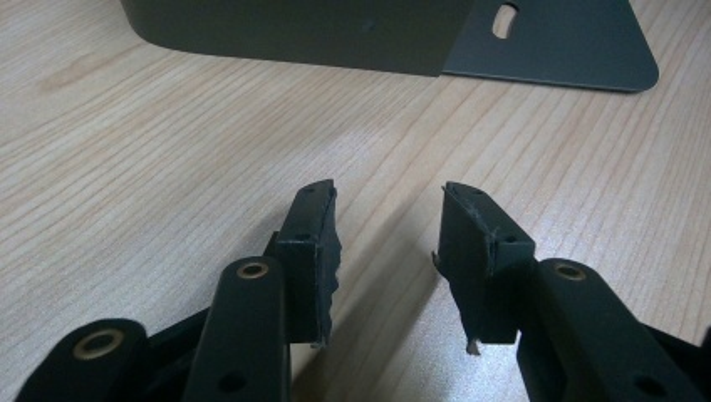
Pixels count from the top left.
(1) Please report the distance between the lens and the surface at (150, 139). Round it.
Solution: about 12 centimeters
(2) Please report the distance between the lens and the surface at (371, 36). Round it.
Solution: about 13 centimeters
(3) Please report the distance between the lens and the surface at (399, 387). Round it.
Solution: about 10 centimeters
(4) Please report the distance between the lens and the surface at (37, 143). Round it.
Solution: about 11 centimeters
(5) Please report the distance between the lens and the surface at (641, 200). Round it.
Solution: about 13 centimeters
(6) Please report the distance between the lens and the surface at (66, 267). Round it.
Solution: about 10 centimeters
